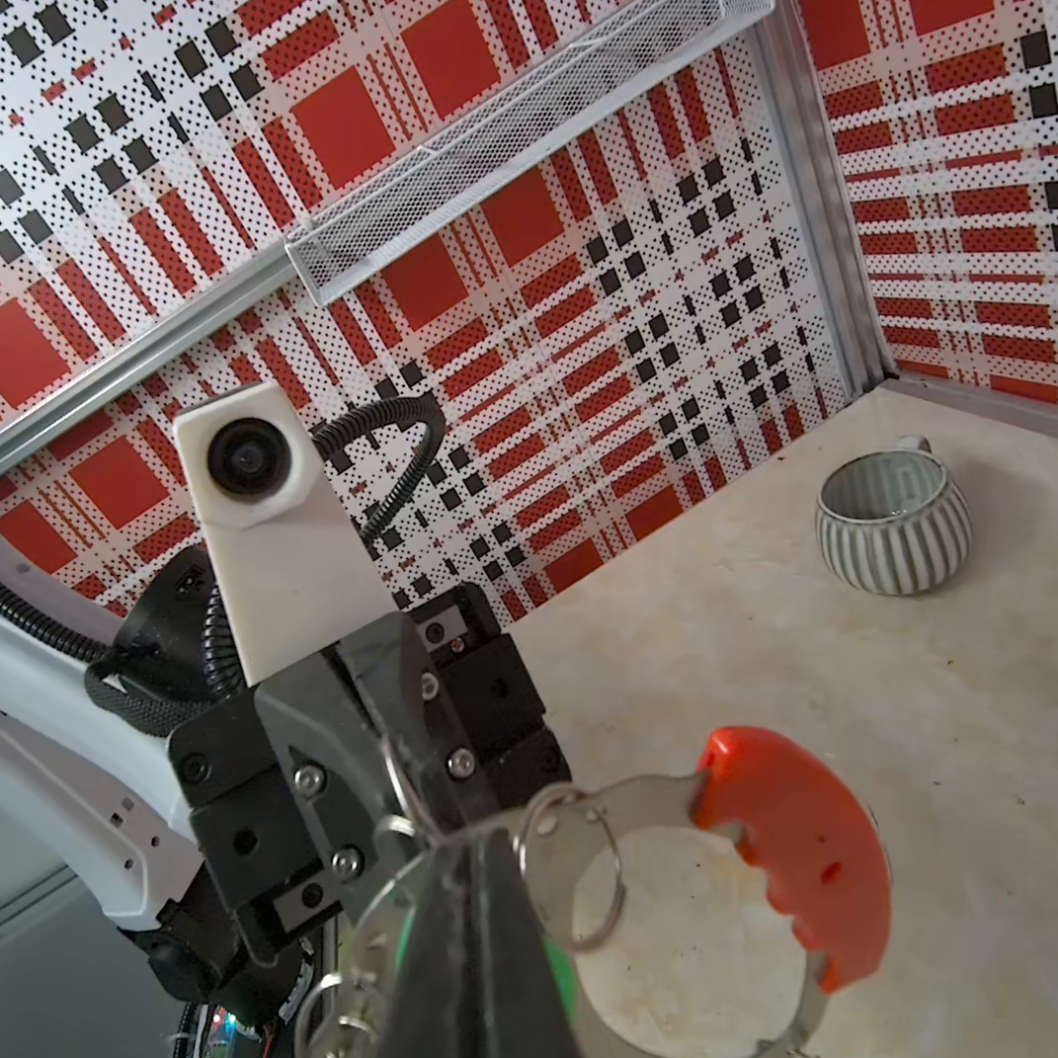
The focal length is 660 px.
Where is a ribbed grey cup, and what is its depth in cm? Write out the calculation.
Pixel: (864, 529)
Edge pixels: (862, 457), (922, 591)
Size in the image = sqrt((922 - 862)^2 + (591 - 457)^2) = 147 px
Physical size ≈ 10.7 cm
Depth = focal length * physical size / size in the image = 660 * 10.7 / 147 = 48.0 cm
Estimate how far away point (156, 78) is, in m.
0.563
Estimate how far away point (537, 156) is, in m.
0.584
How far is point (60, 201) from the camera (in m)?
0.580
